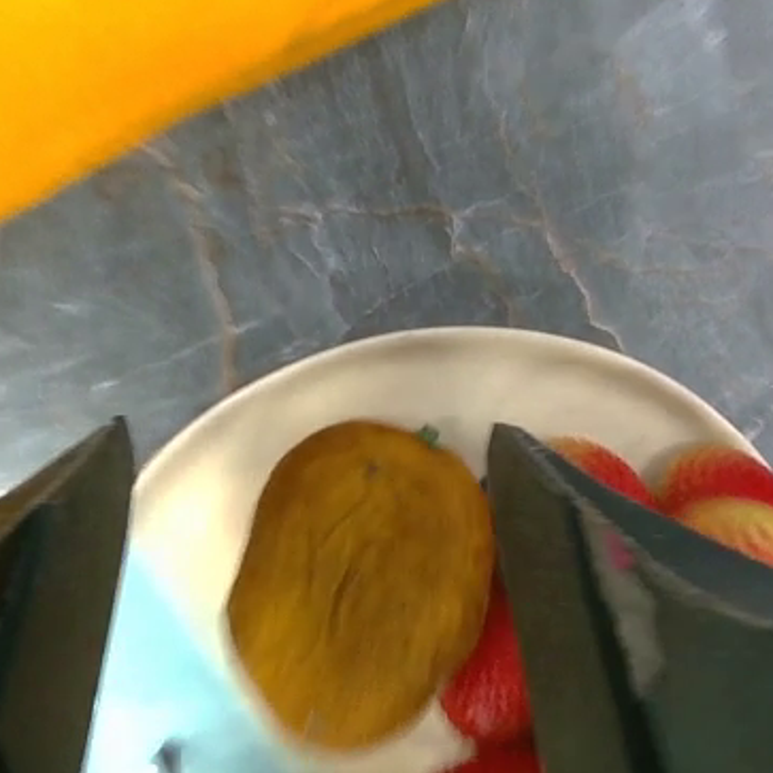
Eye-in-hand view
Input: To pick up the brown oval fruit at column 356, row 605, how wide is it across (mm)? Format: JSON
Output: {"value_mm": 50}
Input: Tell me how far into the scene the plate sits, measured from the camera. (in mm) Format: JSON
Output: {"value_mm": 204}
